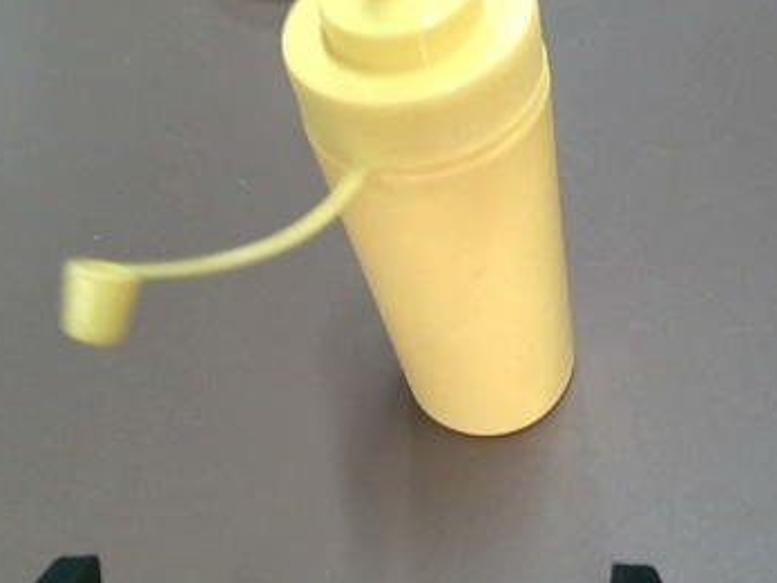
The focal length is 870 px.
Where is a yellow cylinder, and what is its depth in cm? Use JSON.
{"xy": [411, 48], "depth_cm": 18.3}
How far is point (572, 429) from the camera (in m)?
0.307
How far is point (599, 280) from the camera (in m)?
0.342
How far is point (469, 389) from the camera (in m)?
0.286
